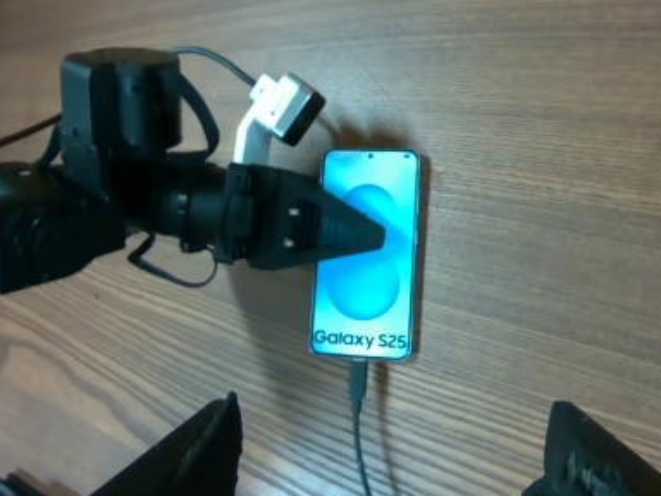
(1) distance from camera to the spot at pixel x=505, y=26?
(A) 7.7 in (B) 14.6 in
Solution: B
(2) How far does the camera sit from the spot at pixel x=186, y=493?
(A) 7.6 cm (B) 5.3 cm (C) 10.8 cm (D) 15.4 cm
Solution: A
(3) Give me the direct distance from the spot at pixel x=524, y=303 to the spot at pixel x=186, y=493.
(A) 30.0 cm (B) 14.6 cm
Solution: A
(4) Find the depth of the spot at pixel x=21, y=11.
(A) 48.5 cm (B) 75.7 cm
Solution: B
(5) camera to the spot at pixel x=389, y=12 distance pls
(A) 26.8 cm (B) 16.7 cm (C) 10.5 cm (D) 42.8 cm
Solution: D
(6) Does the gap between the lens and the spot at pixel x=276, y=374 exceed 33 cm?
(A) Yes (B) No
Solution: A
